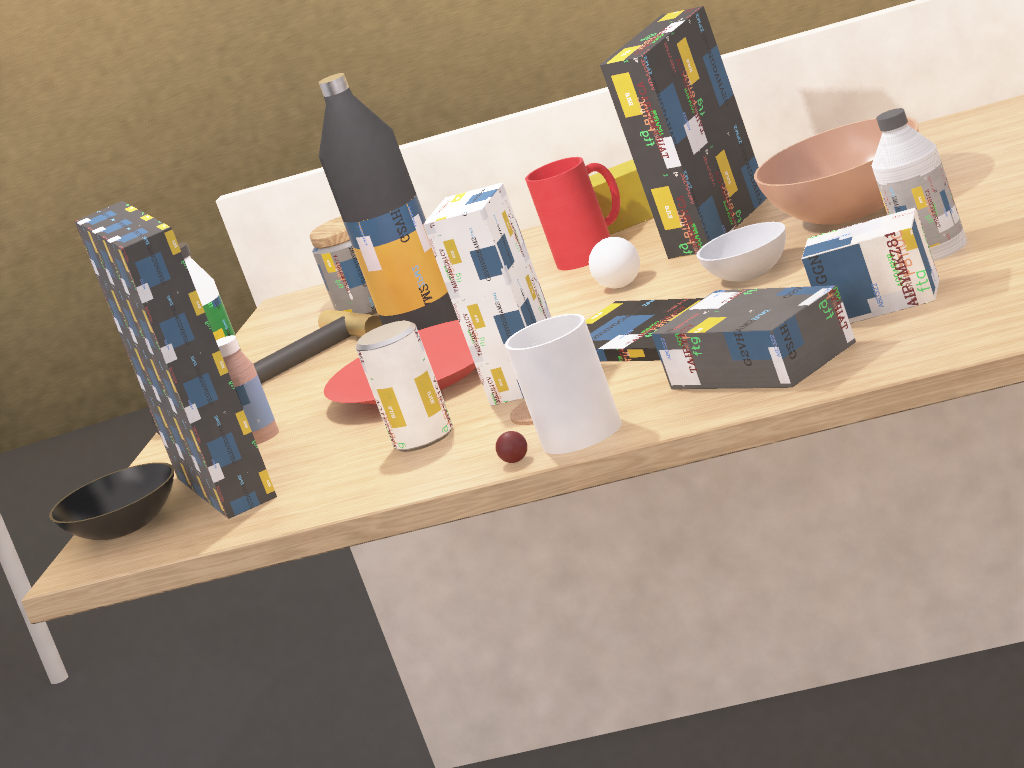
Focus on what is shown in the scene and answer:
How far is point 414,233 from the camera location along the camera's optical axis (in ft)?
13.739

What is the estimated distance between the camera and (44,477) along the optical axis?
6.717 meters

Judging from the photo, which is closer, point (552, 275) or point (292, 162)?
point (552, 275)

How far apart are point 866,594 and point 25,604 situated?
1200 mm

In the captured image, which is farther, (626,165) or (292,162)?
(292,162)

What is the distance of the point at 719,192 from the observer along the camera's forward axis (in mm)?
4191

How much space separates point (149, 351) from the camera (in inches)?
152.35

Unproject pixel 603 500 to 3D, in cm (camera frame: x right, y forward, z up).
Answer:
(11.3, 463.2, -14.4)

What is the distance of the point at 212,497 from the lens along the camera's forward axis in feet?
12.764

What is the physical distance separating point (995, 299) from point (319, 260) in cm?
100.3

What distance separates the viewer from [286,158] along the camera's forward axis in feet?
22.116

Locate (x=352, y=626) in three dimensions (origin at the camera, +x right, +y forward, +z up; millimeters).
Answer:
(-231, 5442, -352)

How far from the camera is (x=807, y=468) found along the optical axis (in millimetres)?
4554

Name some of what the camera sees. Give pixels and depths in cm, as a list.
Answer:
- box (487, 280): 385.3 cm
- ball (614, 262): 411.7 cm

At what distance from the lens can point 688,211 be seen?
415.0 centimetres

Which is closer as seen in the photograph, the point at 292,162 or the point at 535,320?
the point at 535,320

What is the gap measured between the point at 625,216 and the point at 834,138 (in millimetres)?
299

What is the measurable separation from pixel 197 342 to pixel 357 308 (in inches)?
23.42
